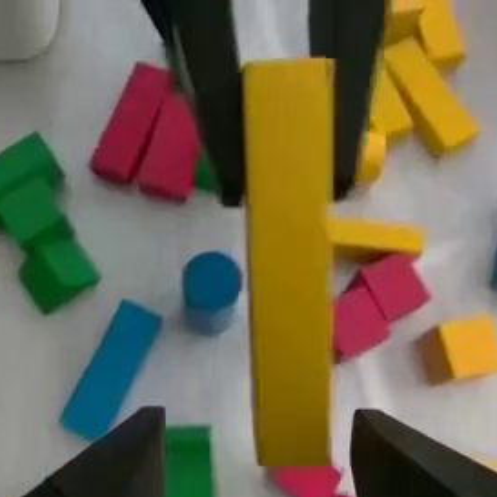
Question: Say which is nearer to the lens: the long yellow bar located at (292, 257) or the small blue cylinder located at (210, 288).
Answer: The long yellow bar is closer.

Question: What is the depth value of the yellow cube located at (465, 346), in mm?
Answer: The camera is 308 mm from the yellow cube located at (465, 346).

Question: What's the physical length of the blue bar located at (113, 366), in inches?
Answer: About 3.0 in, I think.

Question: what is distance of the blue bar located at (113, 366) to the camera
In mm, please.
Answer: 319 mm or so.

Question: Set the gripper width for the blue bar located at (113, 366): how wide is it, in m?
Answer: 0.025 m, roughly.

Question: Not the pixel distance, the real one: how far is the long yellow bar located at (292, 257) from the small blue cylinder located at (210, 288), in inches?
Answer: 6.6 in or so.

